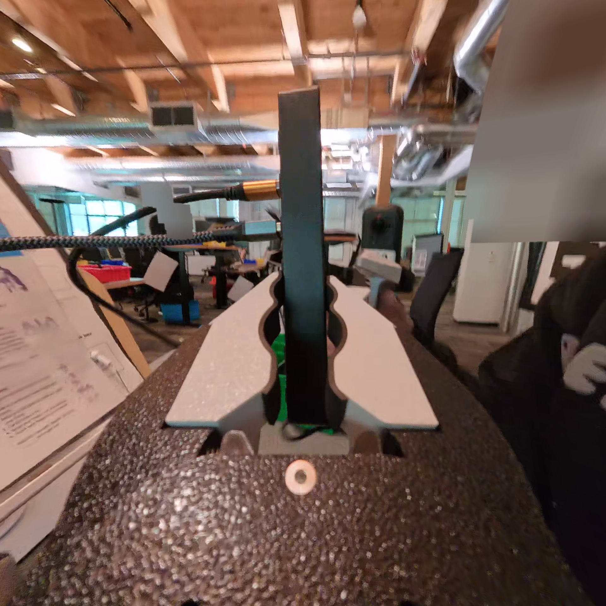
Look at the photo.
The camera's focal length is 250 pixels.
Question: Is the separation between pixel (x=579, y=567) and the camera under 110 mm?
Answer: No

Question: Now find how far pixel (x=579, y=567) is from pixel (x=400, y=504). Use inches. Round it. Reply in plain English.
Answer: distance from pixel (x=400, y=504) to pixel (x=579, y=567) is roughly 15 in

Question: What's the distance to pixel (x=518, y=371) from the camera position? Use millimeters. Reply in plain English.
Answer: From the viewpoint of this photo, pixel (x=518, y=371) is 312 mm away.

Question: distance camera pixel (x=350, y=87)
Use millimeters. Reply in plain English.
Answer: The distance from the camera to pixel (x=350, y=87) is 3564 mm.

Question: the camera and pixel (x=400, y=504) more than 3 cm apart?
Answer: Yes

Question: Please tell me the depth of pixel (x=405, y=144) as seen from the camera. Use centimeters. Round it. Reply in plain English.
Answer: Relative to the camera, pixel (x=405, y=144) sits at a depth of 336 cm.

